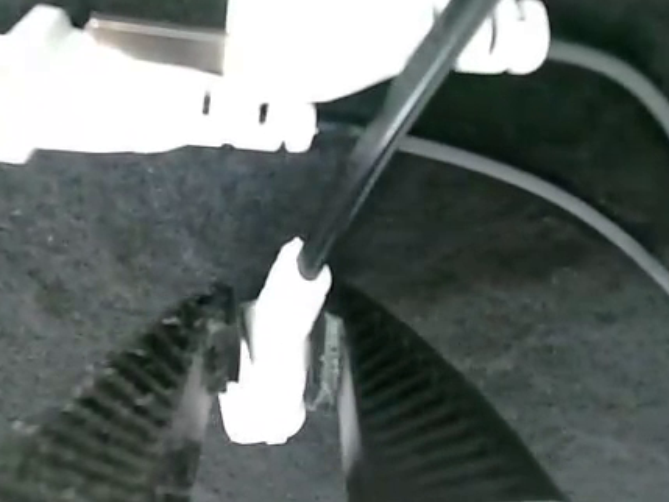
- ok so the loose two-prong plug @ column 315, row 3 and the small white plug @ column 270, row 370, which one is further away from the camera in this shot
- The small white plug.
- From the camera's point of view, which is nearer: the point at column 120, row 147 or the point at column 376, row 275?
- The point at column 120, row 147.
- How much distance separates the camera from the point at column 267, row 378? Give it in mm.
- 123 mm.
- Tell me the distance between the loose two-prong plug @ column 315, row 3 and the small white plug @ column 270, row 370. Give it in mm.
- 65 mm.
- From where this photo was taken, how far away is the point at column 208, row 250? Give it in mm.
- 122 mm.
